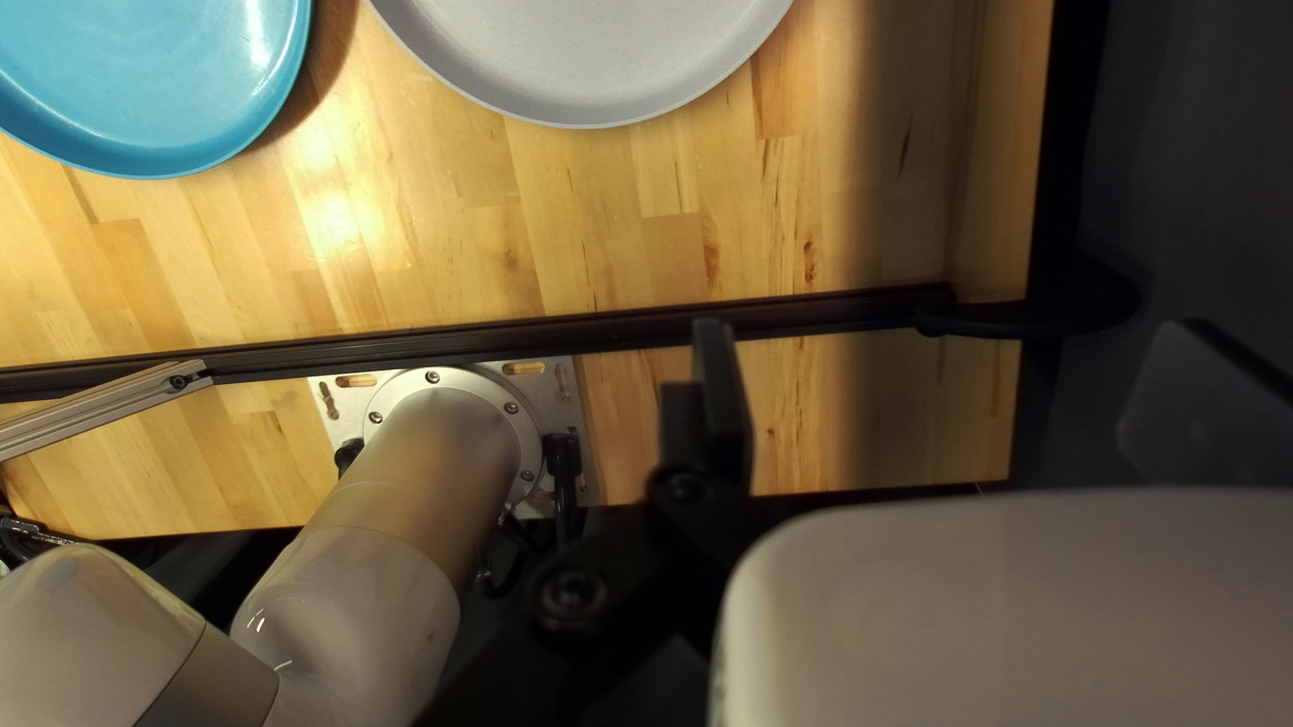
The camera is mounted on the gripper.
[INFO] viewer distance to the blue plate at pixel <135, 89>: 0.414 metres
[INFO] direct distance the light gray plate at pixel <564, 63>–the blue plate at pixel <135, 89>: 0.252 metres
